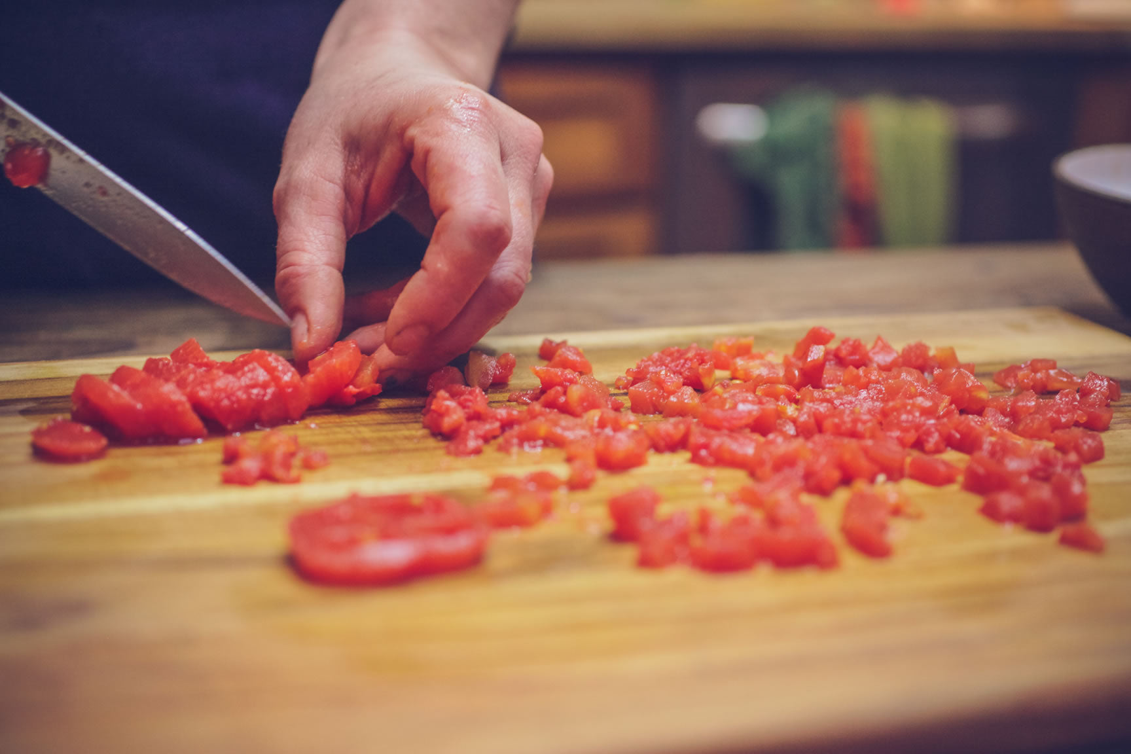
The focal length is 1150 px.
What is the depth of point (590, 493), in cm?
36.7
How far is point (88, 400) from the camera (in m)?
0.390
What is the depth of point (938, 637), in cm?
30.3
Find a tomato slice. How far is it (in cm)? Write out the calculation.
Pixel: (385, 539)
Opposite edges: (292, 546), (486, 533)
Size in pixels = sqrt((486 - 292)^2 + (546 - 533)^2) = 194 px
True size: about 5.5 cm
Distance from the camera = focal length * true size / size in pixels = 1150 * 5.5 / 194 = 32.6 cm
